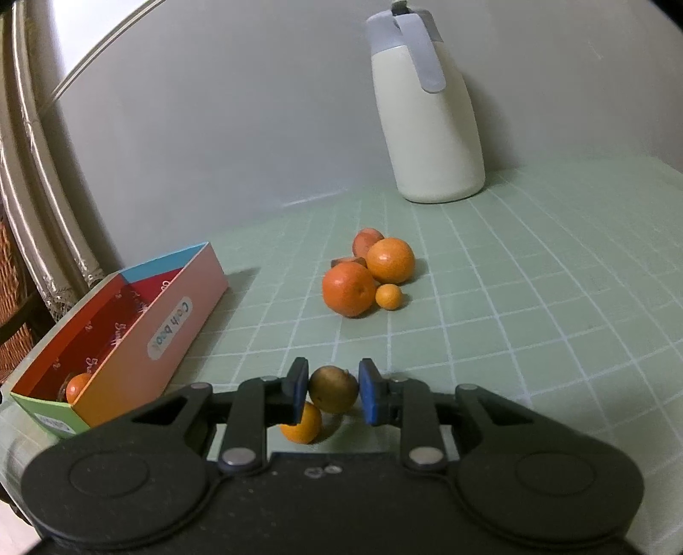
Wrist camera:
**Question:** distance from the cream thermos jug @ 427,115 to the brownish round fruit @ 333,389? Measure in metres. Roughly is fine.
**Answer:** About 0.33 metres apart.

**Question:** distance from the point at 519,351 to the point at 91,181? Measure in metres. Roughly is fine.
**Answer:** About 0.89 metres apart.

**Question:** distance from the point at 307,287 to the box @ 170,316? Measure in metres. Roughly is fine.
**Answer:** About 0.13 metres apart.

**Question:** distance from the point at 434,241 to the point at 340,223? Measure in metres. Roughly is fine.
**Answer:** About 0.16 metres apart.

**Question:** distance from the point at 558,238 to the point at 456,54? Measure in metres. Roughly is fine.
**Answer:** About 0.34 metres apart.

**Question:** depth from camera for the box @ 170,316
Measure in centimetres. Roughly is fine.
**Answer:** About 25 centimetres from the camera.

